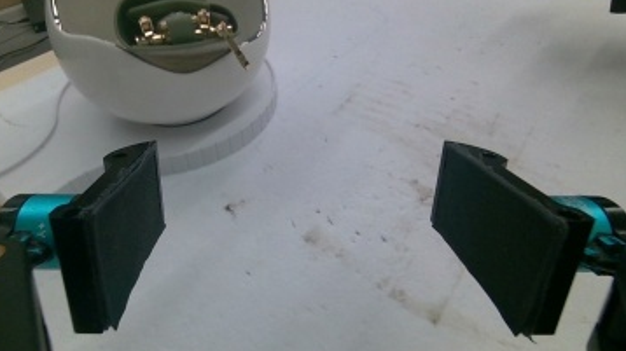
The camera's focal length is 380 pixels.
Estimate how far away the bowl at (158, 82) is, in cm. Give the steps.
Real size ~ 12.3 cm
Edge pixels: (49, 37), (268, 37)
Size in the image = 268 - 49 = 219 px
Distance = focal length * real size / size in the image = 380 * 12.3 / 219 = 21.3 cm
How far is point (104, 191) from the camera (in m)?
0.078
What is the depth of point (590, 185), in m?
0.226
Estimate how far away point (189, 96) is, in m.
0.217
